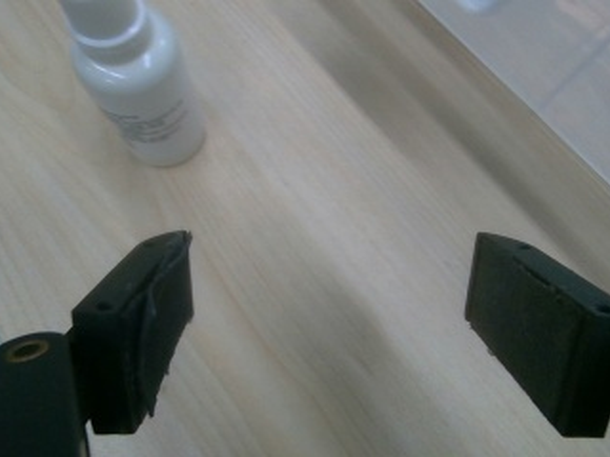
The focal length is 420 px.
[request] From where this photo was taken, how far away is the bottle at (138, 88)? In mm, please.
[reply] 111 mm
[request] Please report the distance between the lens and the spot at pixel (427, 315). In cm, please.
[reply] 14.9 cm
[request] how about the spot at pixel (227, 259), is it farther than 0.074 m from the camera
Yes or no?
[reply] yes
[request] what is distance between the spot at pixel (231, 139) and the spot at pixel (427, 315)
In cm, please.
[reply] 9.9 cm
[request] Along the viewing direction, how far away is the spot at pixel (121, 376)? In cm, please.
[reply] 6.5 cm
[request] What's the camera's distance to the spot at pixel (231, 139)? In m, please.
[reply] 0.162 m
